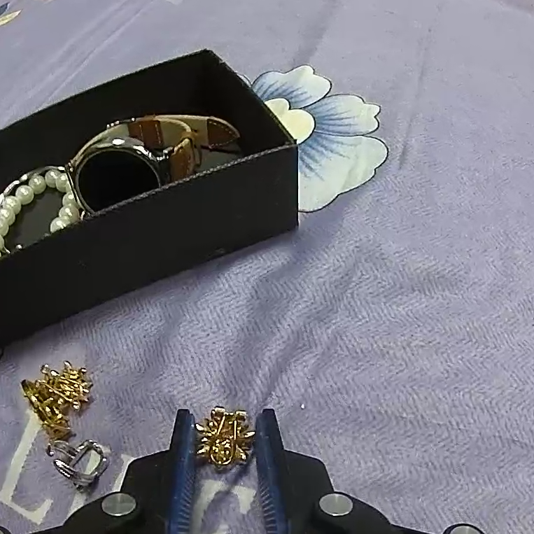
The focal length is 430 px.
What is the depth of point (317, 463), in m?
0.10
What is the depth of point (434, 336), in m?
0.13
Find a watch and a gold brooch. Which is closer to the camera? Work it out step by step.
Watch: pixel (136, 157), depth ≈ 15.7 cm
Gold brooch: pixel (225, 438), depth ≈ 12.6 cm
Compare the depths: 12.6 < 15.7
Closer: gold brooch
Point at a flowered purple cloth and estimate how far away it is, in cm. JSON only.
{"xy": [513, 318], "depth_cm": 12.7}
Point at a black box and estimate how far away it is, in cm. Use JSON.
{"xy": [241, 201], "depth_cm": 14.6}
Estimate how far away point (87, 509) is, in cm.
7.6
